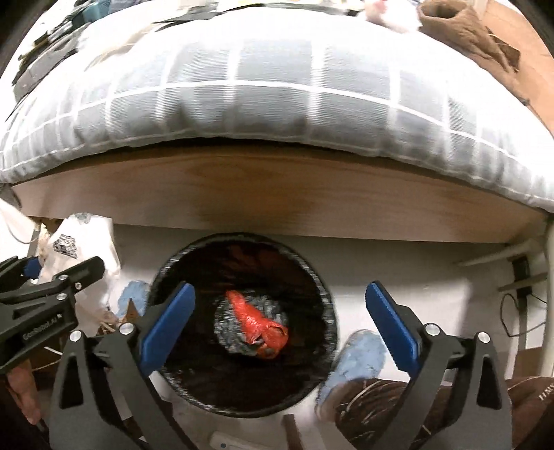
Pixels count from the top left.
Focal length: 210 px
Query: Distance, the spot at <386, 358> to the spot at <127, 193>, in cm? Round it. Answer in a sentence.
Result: Measured in 3D, the distance from the spot at <386, 358> to the spot at <127, 193> is 68 cm.
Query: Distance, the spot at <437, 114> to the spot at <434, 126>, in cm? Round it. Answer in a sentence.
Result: Measured in 3D, the distance from the spot at <437, 114> to the spot at <434, 126> is 1 cm.
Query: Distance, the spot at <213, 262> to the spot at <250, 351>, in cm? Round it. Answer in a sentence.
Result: Measured in 3D, the distance from the spot at <213, 262> to the spot at <250, 351> is 22 cm.
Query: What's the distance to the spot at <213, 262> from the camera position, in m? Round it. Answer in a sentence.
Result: The spot at <213, 262> appears at a camera distance of 0.35 m.
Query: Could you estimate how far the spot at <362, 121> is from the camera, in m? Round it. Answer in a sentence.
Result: The distance between the lens and the spot at <362, 121> is 0.12 m.
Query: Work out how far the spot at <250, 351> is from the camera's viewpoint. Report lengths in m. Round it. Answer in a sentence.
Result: From the lens, the spot at <250, 351> is about 0.40 m away.
